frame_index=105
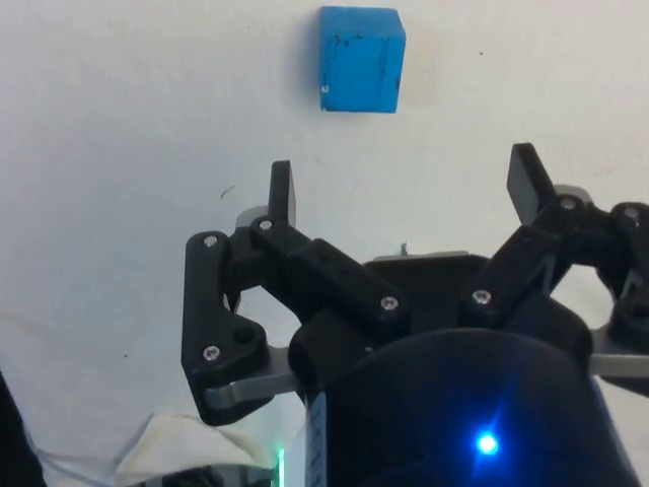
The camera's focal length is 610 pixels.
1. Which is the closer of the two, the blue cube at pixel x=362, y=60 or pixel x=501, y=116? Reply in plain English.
That would be the blue cube at pixel x=362, y=60.
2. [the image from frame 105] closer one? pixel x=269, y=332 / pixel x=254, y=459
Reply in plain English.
Pixel x=269, y=332, I think.
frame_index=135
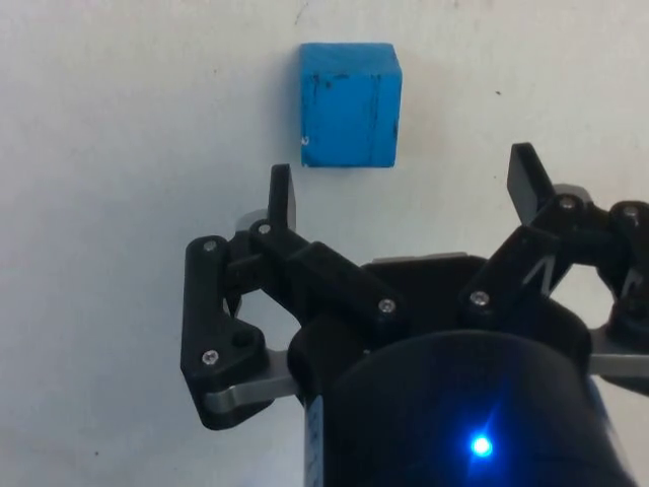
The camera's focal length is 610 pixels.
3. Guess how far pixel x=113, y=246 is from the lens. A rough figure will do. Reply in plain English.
Roughly 406 millimetres.
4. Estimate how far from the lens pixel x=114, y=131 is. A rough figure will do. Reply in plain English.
Roughly 362 millimetres.
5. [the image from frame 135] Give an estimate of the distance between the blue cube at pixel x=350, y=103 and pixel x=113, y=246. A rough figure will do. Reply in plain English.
Looks like 196 millimetres.
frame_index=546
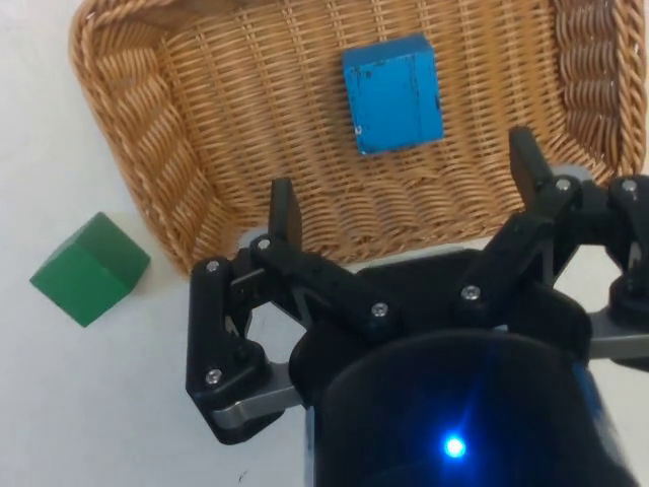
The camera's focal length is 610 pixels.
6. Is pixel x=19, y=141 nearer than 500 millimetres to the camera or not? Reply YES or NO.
YES
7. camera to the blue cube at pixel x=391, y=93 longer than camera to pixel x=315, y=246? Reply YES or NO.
NO
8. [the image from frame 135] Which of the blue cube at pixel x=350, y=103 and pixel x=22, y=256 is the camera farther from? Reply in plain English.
The farther one is pixel x=22, y=256.
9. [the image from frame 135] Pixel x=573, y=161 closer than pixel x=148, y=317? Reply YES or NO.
YES
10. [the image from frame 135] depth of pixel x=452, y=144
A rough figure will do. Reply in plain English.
The depth is 367 millimetres.
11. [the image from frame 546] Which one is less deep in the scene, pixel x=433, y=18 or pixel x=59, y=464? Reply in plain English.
That's pixel x=433, y=18.
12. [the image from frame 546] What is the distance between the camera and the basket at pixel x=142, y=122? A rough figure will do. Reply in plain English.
Depth: 374 millimetres.
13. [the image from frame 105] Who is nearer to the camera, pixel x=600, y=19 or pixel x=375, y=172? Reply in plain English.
Pretty sure it's pixel x=600, y=19.
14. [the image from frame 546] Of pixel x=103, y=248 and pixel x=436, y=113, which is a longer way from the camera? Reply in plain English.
Pixel x=103, y=248 is further.
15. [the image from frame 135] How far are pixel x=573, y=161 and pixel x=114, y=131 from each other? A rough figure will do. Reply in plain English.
About 273 millimetres, straight-line.
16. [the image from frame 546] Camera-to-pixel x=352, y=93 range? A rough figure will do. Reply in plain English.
I'd say 345 millimetres.
